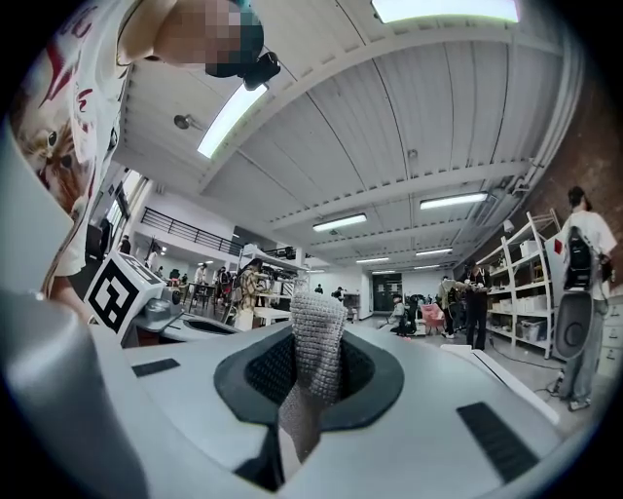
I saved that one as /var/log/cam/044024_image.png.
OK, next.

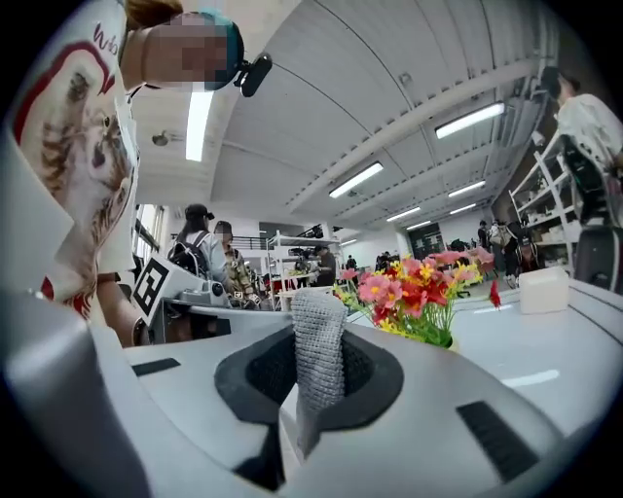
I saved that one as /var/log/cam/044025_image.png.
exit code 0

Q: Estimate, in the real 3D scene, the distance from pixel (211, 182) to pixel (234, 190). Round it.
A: 2 ft
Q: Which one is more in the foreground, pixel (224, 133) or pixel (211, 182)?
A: Pixel (224, 133)
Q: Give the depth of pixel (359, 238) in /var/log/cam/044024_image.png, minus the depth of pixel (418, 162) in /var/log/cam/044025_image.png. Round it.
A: 7 ft
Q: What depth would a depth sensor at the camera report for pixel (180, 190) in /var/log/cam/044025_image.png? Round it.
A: 8 ft
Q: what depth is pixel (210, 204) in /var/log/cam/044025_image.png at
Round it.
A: 10 ft
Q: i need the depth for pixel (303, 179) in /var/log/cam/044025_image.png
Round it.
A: 10 ft
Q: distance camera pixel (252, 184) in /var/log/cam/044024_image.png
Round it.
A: 9 ft
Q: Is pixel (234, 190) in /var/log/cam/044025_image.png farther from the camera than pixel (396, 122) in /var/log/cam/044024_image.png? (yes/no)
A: Yes
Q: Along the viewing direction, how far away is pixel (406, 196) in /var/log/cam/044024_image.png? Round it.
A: 8 ft
